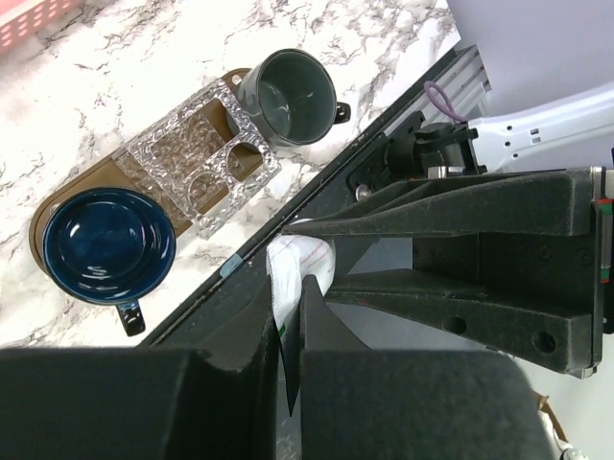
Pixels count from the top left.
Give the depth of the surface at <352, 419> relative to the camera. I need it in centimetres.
3.0 cm
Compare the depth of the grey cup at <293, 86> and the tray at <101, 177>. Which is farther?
the grey cup
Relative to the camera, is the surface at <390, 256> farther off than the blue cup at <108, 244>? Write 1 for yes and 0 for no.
1
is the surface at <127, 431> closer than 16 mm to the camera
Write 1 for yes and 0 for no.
0
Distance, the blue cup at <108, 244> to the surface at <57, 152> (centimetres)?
9.9 cm
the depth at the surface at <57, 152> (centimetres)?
34.5 cm
